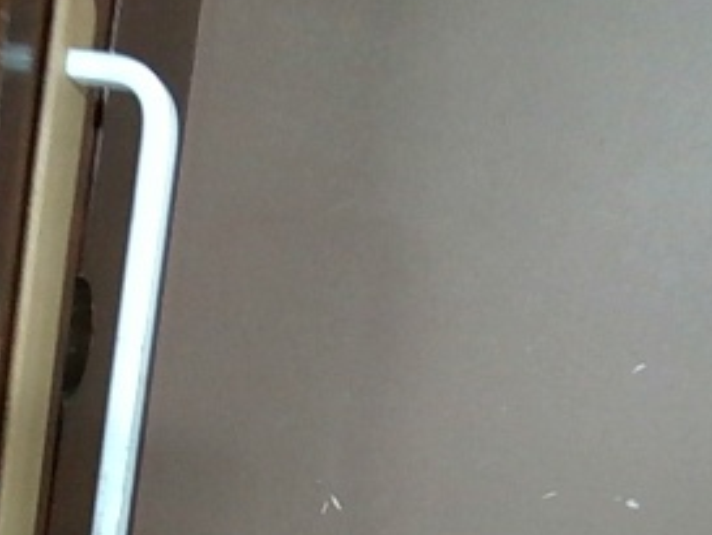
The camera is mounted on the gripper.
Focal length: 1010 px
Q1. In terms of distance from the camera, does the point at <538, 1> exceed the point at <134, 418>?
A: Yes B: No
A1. A

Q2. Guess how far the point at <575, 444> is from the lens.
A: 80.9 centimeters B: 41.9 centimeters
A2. B

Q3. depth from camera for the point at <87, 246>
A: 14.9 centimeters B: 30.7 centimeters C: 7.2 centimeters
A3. B

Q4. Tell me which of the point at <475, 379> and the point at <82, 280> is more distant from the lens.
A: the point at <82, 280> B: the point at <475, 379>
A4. B

